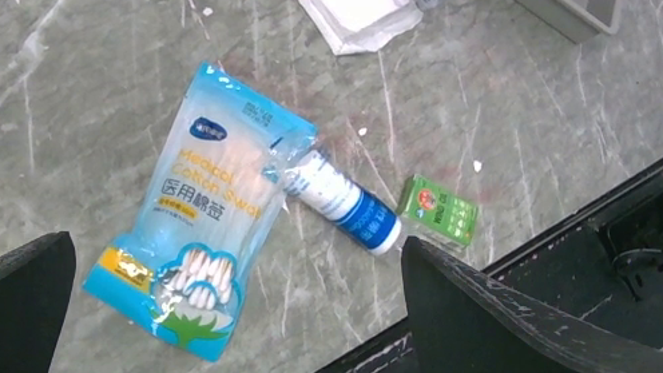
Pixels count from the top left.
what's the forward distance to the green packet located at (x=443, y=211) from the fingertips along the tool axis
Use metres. About 0.17 m along the axis.
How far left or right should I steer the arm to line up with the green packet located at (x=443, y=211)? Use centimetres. 14 cm to the right.
